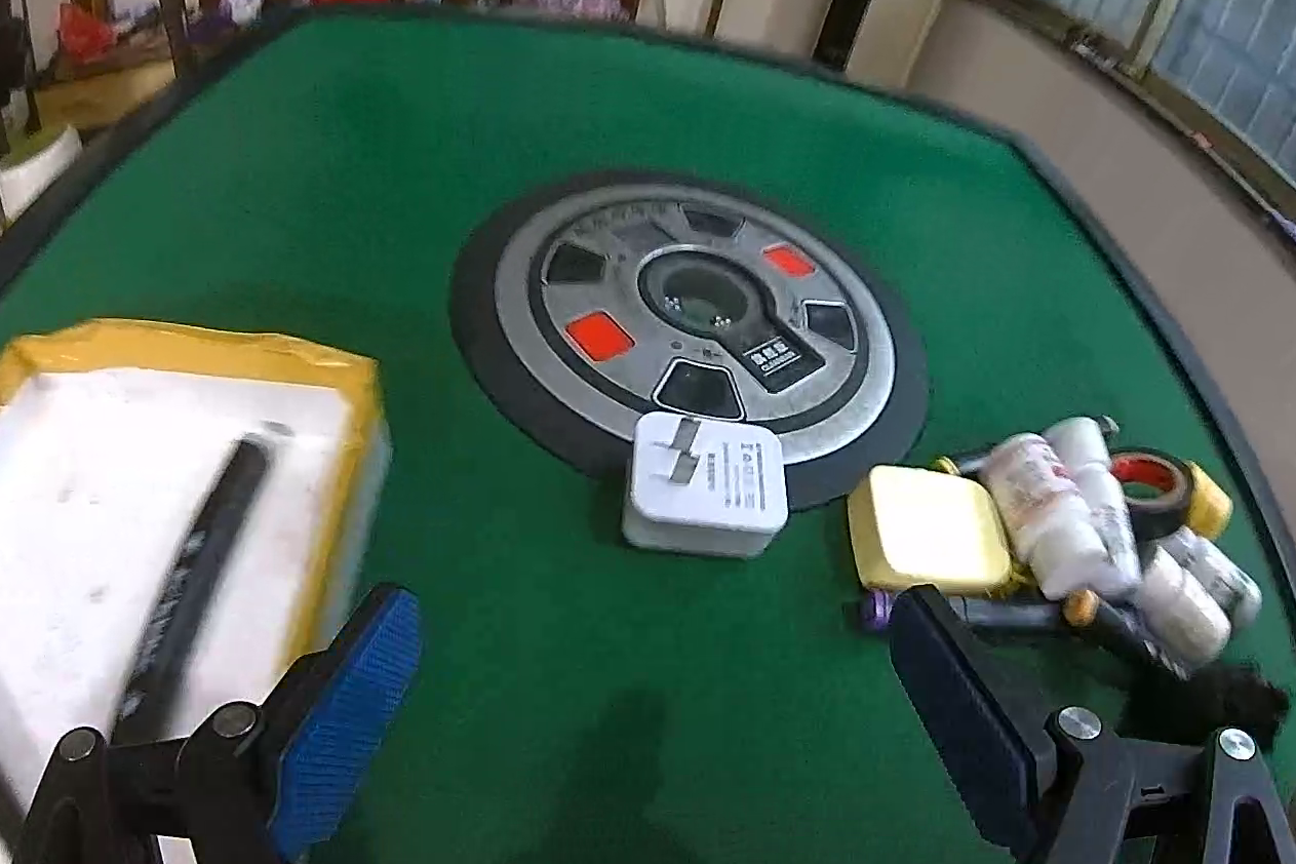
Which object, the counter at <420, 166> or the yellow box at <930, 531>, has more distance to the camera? It's the counter.
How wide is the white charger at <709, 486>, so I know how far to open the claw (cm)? Close to 5.1 cm.
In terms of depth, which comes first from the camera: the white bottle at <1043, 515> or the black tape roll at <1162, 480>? The white bottle.
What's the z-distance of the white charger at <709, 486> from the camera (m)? I'd say 0.193 m.
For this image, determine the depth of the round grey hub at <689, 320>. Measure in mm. About 279 mm.
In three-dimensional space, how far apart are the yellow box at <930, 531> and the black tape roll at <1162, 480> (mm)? Straight line: 152 mm.
